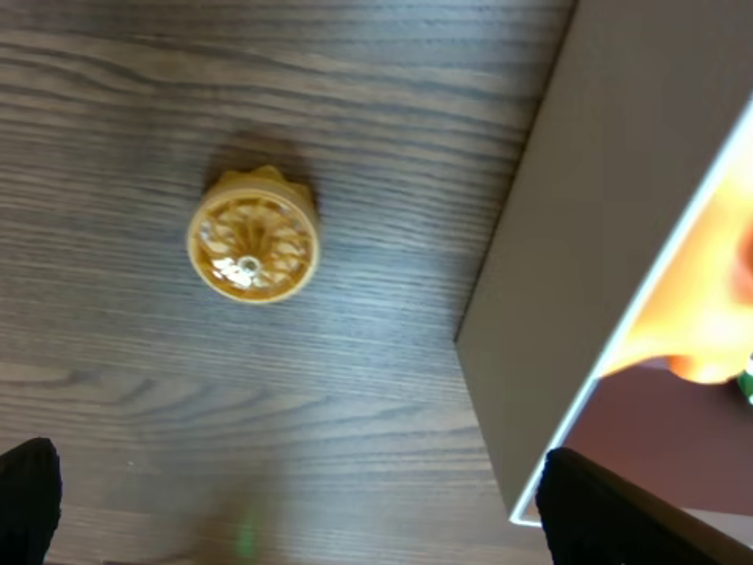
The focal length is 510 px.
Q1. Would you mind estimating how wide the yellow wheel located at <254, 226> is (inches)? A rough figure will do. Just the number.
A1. 2

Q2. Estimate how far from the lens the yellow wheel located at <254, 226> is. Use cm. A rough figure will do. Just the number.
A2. 19

